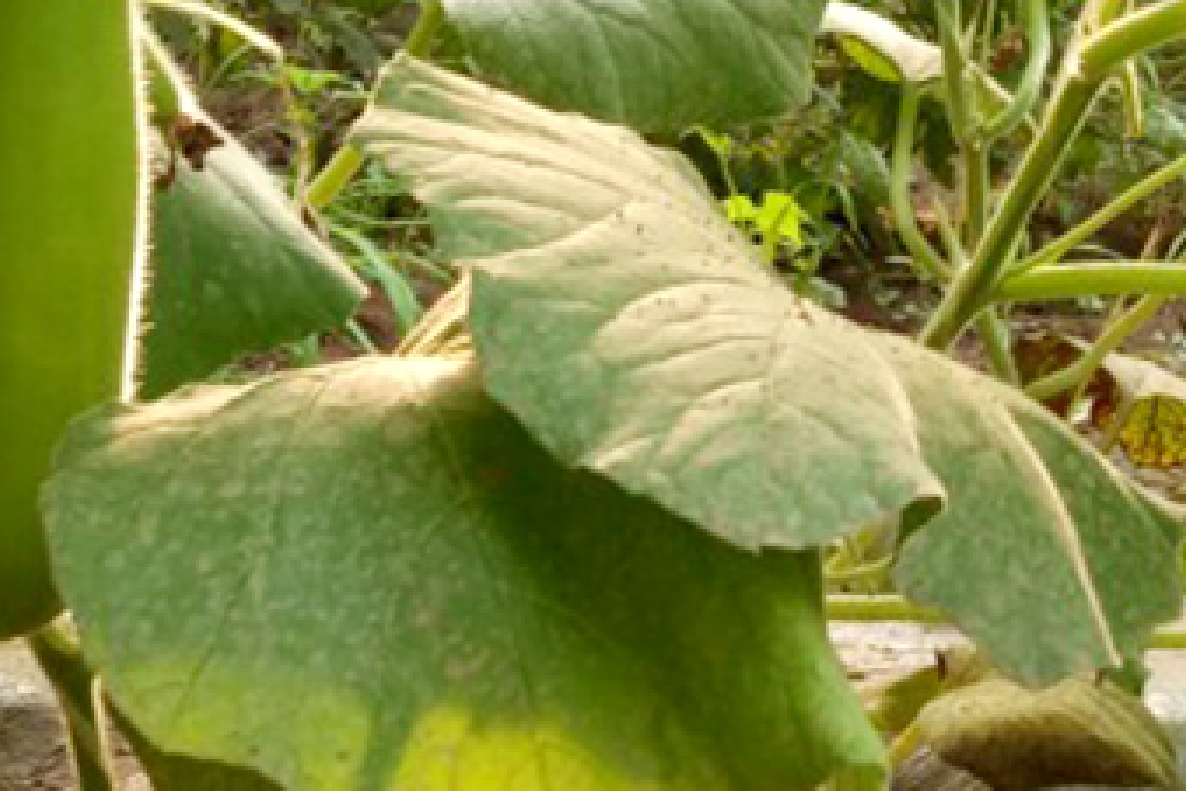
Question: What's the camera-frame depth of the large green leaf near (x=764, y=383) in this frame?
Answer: 1116 mm.

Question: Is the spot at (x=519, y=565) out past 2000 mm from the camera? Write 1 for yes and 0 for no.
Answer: 0

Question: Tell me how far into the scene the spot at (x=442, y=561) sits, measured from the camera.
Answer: 1142 mm.

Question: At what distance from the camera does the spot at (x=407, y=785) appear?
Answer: 1113 mm.

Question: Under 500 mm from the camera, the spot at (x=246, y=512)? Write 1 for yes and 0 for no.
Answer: 0

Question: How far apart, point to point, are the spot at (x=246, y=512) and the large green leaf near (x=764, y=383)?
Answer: 138 mm.

